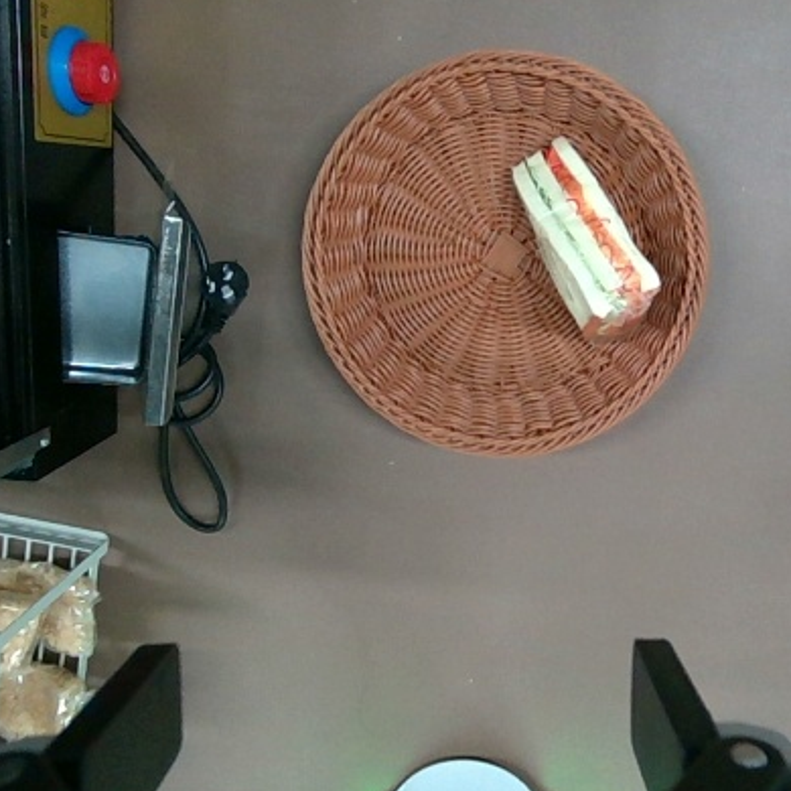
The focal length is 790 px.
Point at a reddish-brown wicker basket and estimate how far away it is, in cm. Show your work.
Position in the image: (441, 317)
Opposite edges: (505, 51), (505, 455)
Size in pixels = 455 − 51 = 404 px
True size ≈ 28.9 cm
Depth = focal length × true size / size in pixels = 790 × 28.9 / 404 = 56.5 cm
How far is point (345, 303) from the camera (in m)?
0.59
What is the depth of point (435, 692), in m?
0.69
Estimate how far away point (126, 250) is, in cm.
55.7
